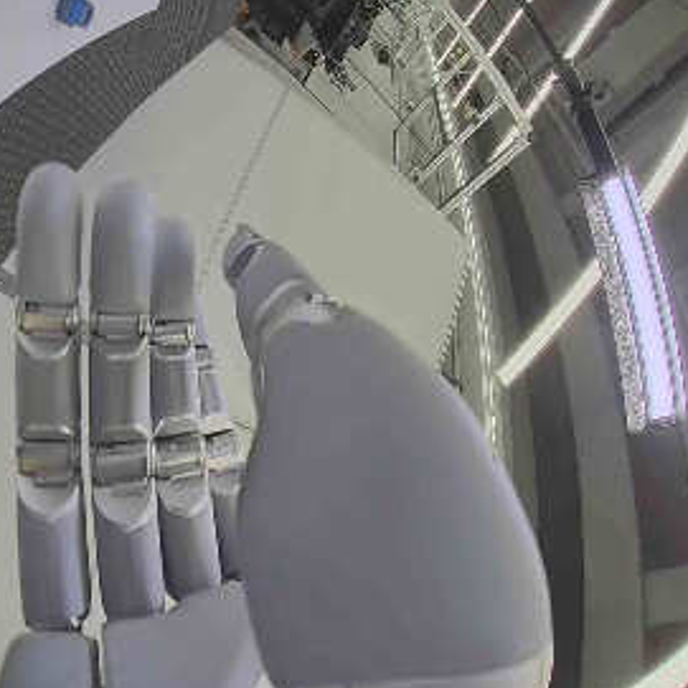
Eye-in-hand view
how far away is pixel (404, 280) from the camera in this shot 1.22 metres
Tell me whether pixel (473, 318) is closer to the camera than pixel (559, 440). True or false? false
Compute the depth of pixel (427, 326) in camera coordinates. 1.29 metres
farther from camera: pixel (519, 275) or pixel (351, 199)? pixel (519, 275)
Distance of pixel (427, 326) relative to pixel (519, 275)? 1.54 metres
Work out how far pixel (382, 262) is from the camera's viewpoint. 1.17 metres
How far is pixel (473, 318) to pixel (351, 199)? 1.64 metres
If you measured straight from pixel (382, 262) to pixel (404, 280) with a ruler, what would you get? 0.11 metres
